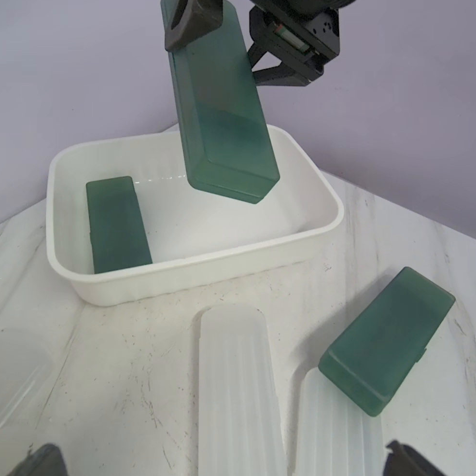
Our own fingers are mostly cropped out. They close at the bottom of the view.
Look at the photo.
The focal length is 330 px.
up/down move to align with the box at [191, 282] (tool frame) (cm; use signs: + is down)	9.5
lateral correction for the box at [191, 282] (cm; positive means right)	-4.7
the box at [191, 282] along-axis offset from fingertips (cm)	29.1
